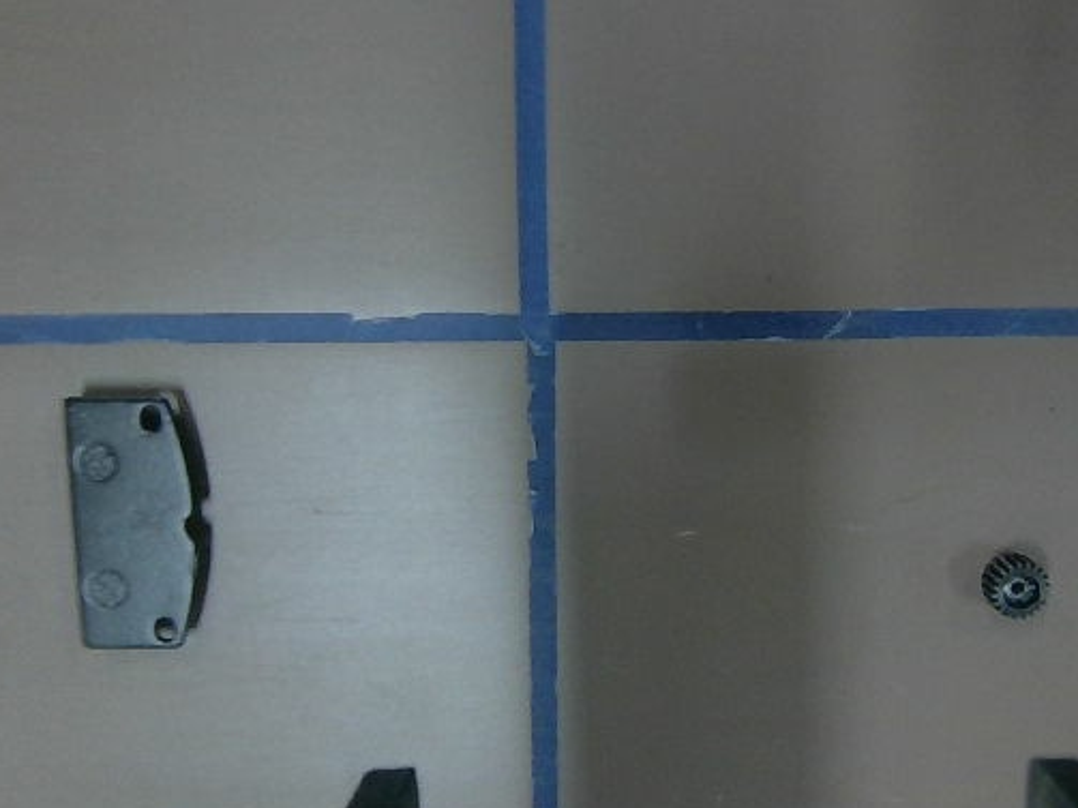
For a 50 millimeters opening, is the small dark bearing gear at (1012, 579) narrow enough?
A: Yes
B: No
A
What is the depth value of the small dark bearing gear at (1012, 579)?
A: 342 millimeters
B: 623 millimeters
A
